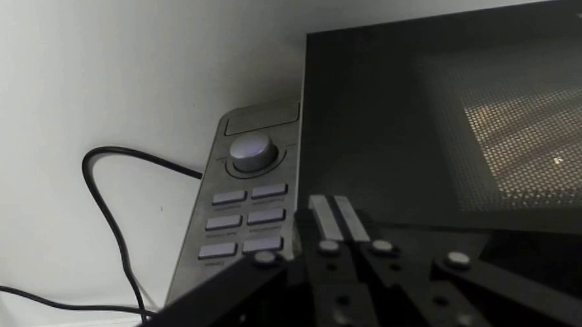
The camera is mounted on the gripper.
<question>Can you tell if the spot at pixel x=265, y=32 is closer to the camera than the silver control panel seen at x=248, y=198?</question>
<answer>No.</answer>
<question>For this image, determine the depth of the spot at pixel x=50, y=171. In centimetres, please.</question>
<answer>Maybe 44.8 cm.</answer>
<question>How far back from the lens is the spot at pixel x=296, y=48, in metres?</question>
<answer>Somewhere near 0.352 m.</answer>
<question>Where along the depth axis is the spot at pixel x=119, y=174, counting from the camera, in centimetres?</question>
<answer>It's 44.5 cm away.</answer>
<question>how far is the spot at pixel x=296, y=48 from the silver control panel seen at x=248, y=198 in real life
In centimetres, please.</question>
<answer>About 13.8 cm, straight-line.</answer>
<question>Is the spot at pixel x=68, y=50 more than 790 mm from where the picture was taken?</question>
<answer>No.</answer>
